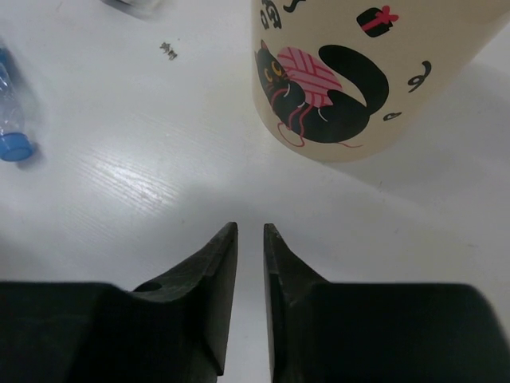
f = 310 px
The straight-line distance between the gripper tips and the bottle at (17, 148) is 33.9 cm.
